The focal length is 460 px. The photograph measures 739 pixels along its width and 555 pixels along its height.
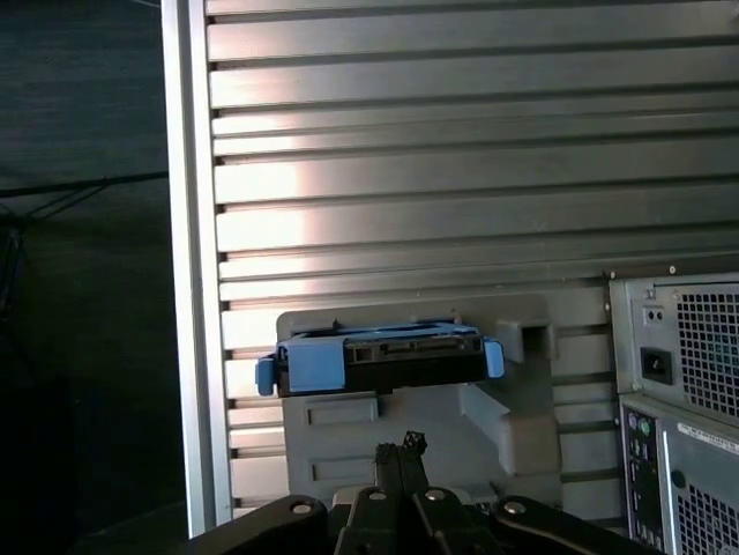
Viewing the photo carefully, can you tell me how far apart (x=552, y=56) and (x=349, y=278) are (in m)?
0.249

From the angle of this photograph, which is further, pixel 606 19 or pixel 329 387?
pixel 606 19

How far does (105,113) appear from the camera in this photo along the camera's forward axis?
114.7 cm

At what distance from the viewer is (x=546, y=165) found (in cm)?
37.4

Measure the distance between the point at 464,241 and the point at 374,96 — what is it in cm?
13.9

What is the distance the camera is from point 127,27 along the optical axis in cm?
115.4

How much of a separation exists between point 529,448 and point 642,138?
294 mm

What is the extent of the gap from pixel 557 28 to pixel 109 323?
114.6 cm

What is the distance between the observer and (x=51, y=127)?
1.146 metres

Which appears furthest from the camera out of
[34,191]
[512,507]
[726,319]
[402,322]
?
[34,191]

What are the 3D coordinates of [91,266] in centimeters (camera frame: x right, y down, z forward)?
(-69.4, -4.0, 113.3)

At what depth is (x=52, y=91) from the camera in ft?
3.770

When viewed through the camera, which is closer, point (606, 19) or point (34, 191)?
point (606, 19)

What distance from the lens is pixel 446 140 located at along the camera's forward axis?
0.373m

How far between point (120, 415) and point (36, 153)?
695 millimetres

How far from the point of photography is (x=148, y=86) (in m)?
1.149

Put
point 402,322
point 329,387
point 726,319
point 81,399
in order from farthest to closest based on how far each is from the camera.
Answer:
point 81,399 → point 402,322 → point 726,319 → point 329,387

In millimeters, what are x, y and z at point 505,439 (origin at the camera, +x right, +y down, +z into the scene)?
(68, 79, 228)

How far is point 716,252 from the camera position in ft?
1.233

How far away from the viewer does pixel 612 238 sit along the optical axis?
0.375 meters

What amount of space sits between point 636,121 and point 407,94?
193 millimetres

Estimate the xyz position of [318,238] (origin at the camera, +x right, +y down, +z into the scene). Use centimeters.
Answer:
(-4.1, -3.5, 36.9)

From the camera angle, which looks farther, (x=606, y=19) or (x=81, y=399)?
(x=81, y=399)
